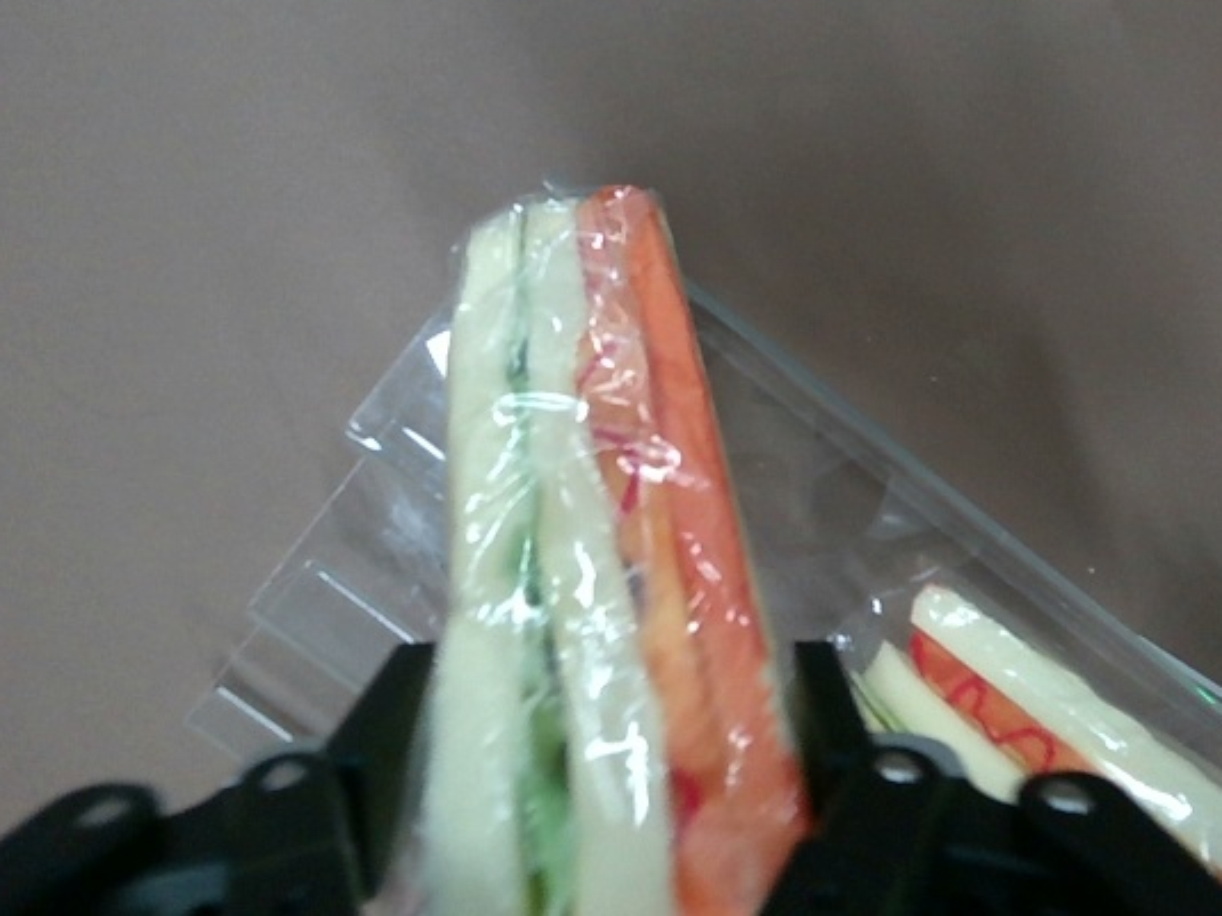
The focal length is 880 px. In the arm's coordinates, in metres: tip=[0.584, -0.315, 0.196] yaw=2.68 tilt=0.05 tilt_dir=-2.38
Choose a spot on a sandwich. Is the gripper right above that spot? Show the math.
Sandwich: pixel (599, 597)
Going straight down, the gripper lands at: (621, 671)
Offset right in the picture ≈ -0.002 m
Offset up in the picture ≈ 0.021 m
Picture right, in the arm's axes = (cos(yaw), sin(yaw)) = (cos(2.68), sin(2.68)) = (-0.895, 0.445)
Picture up, in the arm's axes = (-sin(yaw), cos(yaw)) = (-0.445, -0.895)
Move = offset right × picture right + offset up × picture up = -0.002 × (-0.895, 0.445) + 0.021 × (-0.445, -0.895) = (-0.008, -0.020) m
Goal = tip + move = (0.584, -0.315) + (-0.008, -0.020) = (0.576, -0.335) m
Length of the move = √((-0.008)² + (-0.020)²) = 0.022 m
Lined up (within 0.02 m)? 0.022 ≥ 0.02, so no
